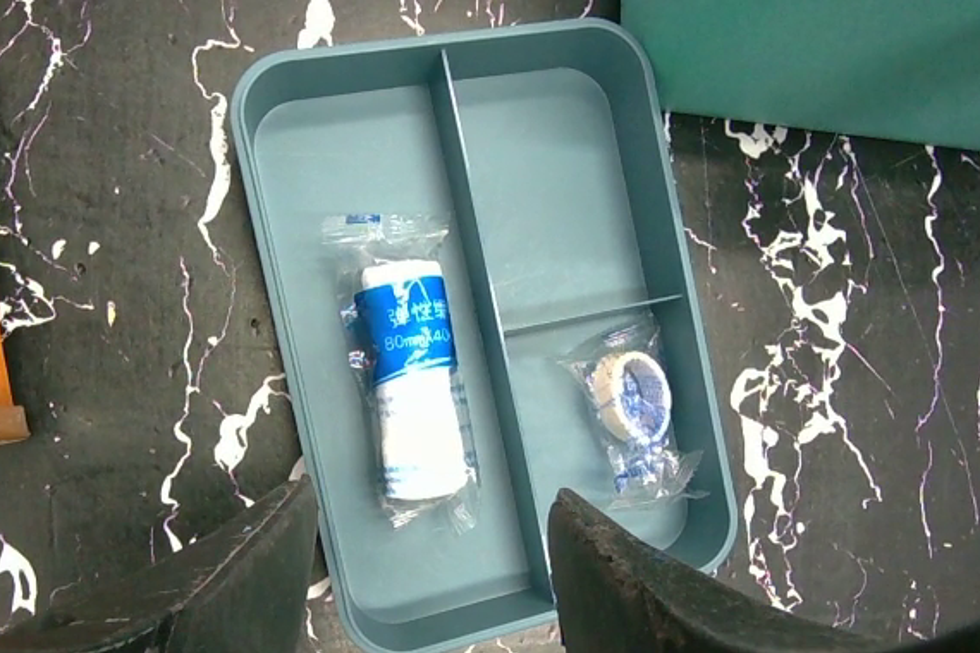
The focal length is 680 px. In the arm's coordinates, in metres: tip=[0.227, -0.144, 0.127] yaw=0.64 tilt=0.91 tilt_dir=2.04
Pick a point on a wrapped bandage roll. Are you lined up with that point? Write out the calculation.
Wrapped bandage roll: pixel (410, 387)
Where the gripper would land if lowered straight down: (378, 475)
Offset right in the picture ≈ 0.010 m
Offset up in the picture ≈ 0.031 m
Picture right, in the arm's axes = (cos(yaw), sin(yaw)) = (cos(0.64), sin(0.64)) = (0.802, 0.597)
Picture up, in the arm's axes = (-sin(yaw), cos(yaw)) = (-0.597, 0.802)
Move = offset right × picture right + offset up × picture up = 0.010 × (0.802, 0.597) + 0.031 × (-0.597, 0.802) = (-0.010, 0.031) m
Goal = tip + move = (0.227, -0.144) + (-0.010, 0.031) = (0.217, -0.113) m
Length of the move = √((-0.010)² + 0.031²) = 0.033 m
Lined up (within 0.02 m)? 0.033 ≥ 0.02, so no
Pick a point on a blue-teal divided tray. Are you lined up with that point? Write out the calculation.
Blue-teal divided tray: pixel (449, 621)
Where the gripper would land if lowered straight down: (378, 475)
Offset right in the picture ≈ 0.029 m
Offset up in the picture ≈ -0.056 m
Picture right, in the arm's axes = (cos(yaw), sin(yaw)) = (cos(0.64), sin(0.64)) = (0.802, 0.597)
Picture up, in the arm's axes = (-sin(yaw), cos(yaw)) = (-0.597, 0.802)
Move = offset right × picture right + offset up × picture up = 0.029 × (0.802, 0.597) + (-0.056) × (-0.597, 0.802) = (0.057, -0.028) m
Goal = tip + move = (0.227, -0.144) + (0.057, -0.028) = (0.284, -0.172) m
Length of the move = √(0.057² + (-0.028)²) = 0.064 m
Lined up (within 0.02 m)? 0.064 ≥ 0.02, so no
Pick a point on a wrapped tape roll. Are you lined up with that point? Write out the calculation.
Wrapped tape roll: pixel (637, 401)
Where the gripper would land if lowered straight down: (378, 475)
Offset right in the picture ≈ 0.101 m
Offset up in the picture ≈ 0.028 m
Picture right, in the arm's axes = (cos(yaw), sin(yaw)) = (cos(0.64), sin(0.64)) = (0.802, 0.597)
Picture up, in the arm's axes = (-sin(yaw), cos(yaw)) = (-0.597, 0.802)
Move = offset right × picture right + offset up × picture up = 0.101 × (0.802, 0.597) + 0.028 × (-0.597, 0.802) = (0.064, 0.083) m
Goal = tip + move = (0.227, -0.144) + (0.064, 0.083) = (0.291, -0.061) m
Length of the move = √(0.064² + 0.083²) = 0.105 m
Lined up (within 0.02 m)? 0.105 ≥ 0.02, so no
